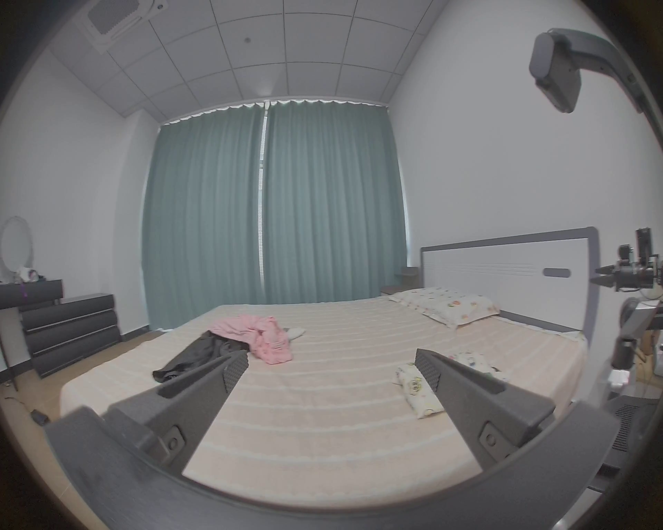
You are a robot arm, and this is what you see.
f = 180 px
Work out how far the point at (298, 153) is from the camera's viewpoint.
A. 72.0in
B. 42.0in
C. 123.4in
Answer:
A
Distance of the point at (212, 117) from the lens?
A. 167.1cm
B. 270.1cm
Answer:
A
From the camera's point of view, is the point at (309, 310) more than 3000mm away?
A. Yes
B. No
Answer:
B
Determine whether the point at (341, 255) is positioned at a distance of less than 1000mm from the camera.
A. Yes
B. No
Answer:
B
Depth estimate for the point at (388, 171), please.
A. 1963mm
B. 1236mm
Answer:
A
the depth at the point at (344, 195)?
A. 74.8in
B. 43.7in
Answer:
A
